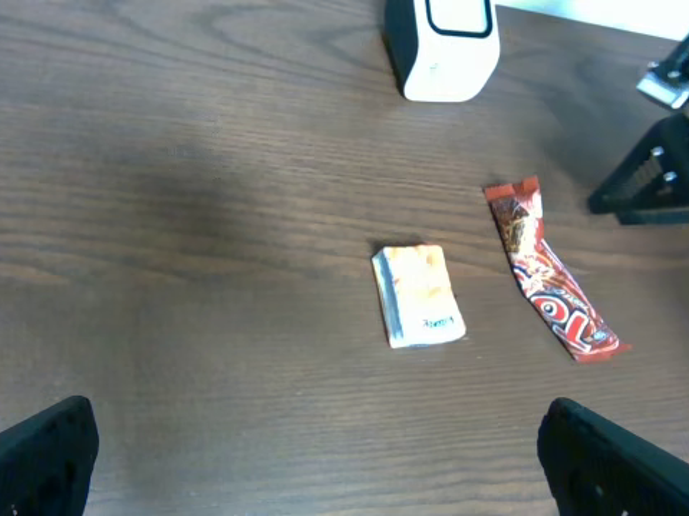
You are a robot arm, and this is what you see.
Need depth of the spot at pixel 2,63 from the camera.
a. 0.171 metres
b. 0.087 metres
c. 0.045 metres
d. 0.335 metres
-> d
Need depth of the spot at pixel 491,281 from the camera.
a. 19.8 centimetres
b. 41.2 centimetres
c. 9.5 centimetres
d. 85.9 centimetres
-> b
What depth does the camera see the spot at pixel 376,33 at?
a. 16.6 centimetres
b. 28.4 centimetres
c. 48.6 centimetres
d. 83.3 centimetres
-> c
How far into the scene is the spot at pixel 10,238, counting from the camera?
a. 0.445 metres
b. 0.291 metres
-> b
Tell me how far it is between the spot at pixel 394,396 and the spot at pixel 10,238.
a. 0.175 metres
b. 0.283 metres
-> b
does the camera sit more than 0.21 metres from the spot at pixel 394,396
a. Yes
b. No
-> a
